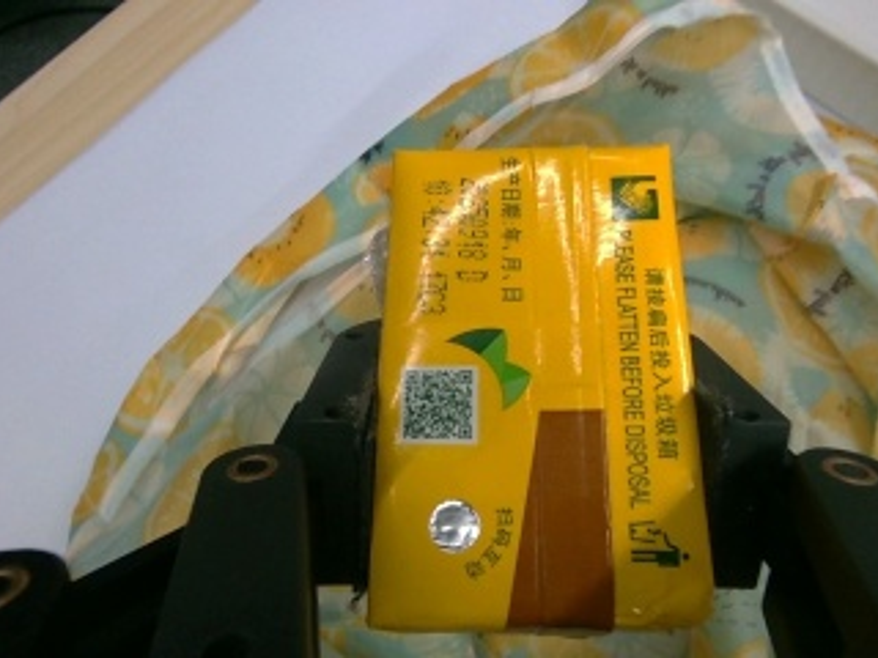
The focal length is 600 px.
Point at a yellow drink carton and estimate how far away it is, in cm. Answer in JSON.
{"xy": [539, 382], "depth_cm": 8.0}
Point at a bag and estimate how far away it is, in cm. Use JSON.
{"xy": [840, 300], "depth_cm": 19.1}
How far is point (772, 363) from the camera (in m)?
0.182
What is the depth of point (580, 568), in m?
0.072
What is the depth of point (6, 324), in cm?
26.0
